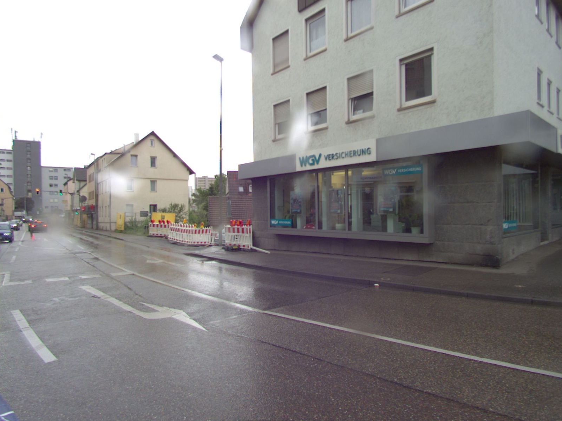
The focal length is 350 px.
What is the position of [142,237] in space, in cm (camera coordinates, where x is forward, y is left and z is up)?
(2854, 1165, -220)

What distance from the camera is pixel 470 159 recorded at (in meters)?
9.33

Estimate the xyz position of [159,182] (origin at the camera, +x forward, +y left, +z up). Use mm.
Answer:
(42283, 14981, 3394)

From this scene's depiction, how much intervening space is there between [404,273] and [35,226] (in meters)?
46.4

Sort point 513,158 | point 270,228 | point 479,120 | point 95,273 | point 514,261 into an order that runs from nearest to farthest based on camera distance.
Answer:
point 479,120 → point 514,261 → point 95,273 → point 513,158 → point 270,228

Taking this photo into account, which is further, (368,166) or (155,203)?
(155,203)

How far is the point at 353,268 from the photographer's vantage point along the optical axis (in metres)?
10.1

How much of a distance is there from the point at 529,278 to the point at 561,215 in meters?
9.79

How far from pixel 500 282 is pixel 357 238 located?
14.1 ft

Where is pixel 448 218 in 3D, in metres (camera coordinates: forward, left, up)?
(9.78, -4.49, -0.19)

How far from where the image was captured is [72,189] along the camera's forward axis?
74636 millimetres

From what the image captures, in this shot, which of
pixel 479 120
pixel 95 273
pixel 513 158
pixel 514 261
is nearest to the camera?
pixel 479 120

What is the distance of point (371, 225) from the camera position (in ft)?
41.5

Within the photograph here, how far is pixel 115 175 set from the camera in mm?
38999

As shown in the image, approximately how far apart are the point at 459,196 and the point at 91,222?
5392 centimetres

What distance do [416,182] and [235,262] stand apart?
9.36m

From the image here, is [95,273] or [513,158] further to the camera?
[513,158]

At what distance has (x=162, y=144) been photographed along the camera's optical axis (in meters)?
42.1

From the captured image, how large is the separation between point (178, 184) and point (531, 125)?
1586 inches

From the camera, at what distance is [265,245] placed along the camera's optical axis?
15226mm

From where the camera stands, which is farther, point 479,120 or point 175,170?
point 175,170

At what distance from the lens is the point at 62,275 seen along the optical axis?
31.7ft

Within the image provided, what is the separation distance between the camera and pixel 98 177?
45.2 metres
